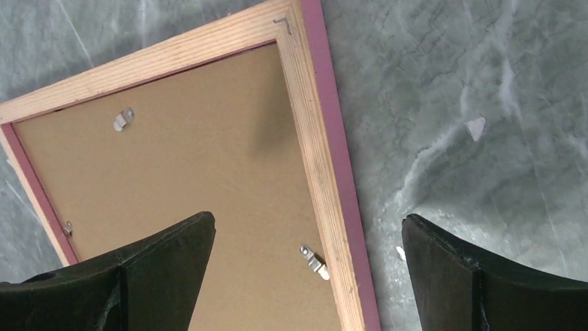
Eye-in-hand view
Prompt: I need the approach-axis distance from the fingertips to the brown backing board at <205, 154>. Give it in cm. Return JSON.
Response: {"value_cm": 5.5}

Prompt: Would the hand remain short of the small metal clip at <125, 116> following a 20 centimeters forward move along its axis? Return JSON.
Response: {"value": false}

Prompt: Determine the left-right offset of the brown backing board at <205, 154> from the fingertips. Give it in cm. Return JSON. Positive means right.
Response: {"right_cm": -6.4}

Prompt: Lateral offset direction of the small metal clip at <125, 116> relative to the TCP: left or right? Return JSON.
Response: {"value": "left"}

